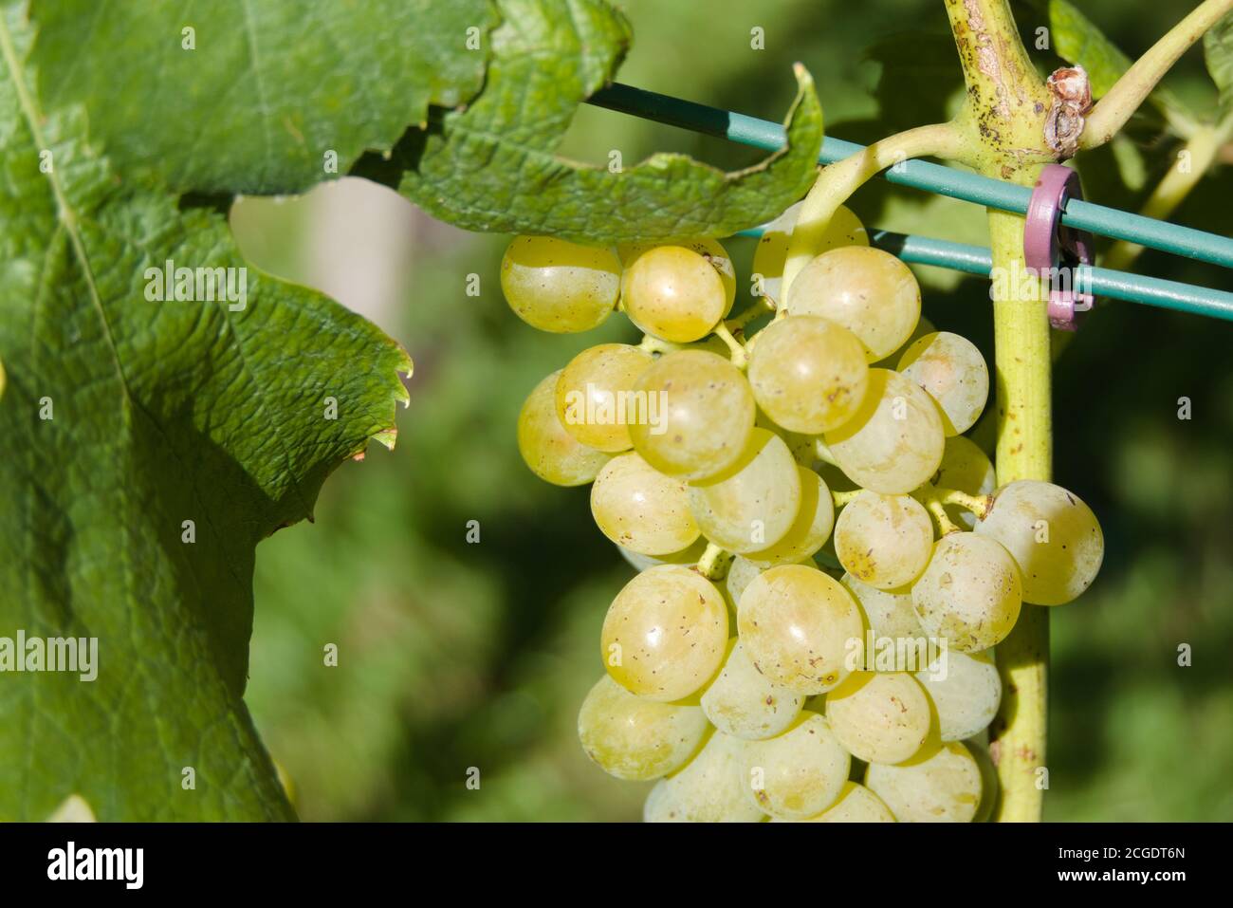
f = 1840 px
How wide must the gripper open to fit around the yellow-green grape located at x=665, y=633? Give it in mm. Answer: 16 millimeters
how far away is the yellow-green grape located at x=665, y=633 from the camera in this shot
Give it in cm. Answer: 23.5 centimeters
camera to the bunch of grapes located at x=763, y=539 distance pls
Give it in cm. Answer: 22.5 centimeters
